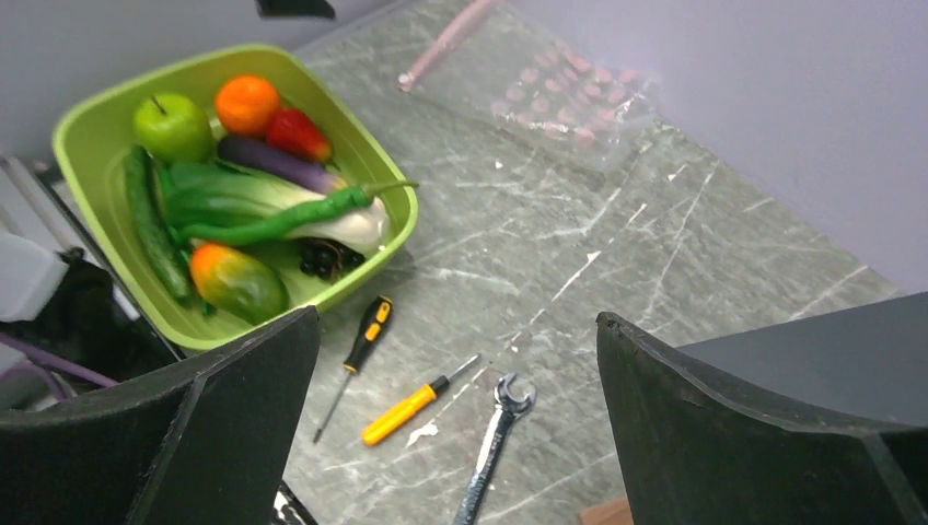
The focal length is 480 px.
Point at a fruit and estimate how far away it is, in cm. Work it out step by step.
Location: (246, 103)
Edges: (229, 132), (263, 78)
Span in pixels = √((263 - 229)² + (132 - 78)²) = 64 px
Physical span ≈ 8.1 cm
Distance from the camera = focal length × physical span / span in pixels = 480 × 8.1 / 64 = 60.8 cm
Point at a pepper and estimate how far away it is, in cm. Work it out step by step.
Location: (298, 137)
Edges: (271, 121), (330, 146)
Span in pixels = √((330 - 271)² + (146 - 121)²) = 64 px
Physical span ≈ 7.4 cm
Distance from the camera = focal length × physical span / span in pixels = 480 × 7.4 / 64 = 55.5 cm
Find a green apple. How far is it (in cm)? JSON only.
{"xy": [172, 120], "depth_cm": 53.4}
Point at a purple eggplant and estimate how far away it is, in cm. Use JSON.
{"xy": [246, 152], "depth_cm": 54.4}
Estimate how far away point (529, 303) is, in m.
0.559
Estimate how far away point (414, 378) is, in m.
0.501
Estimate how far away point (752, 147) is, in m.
0.674
